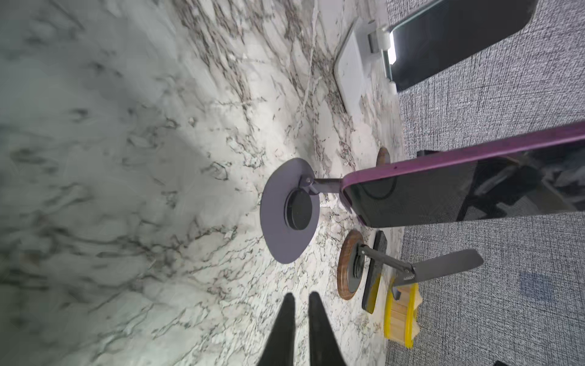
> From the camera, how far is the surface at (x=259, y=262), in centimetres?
14.8
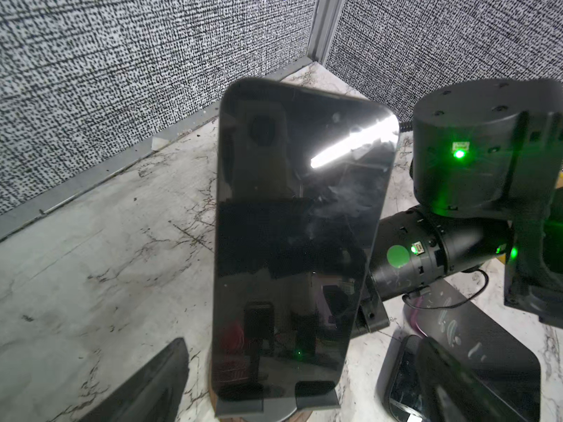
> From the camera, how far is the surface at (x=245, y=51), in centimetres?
35.7
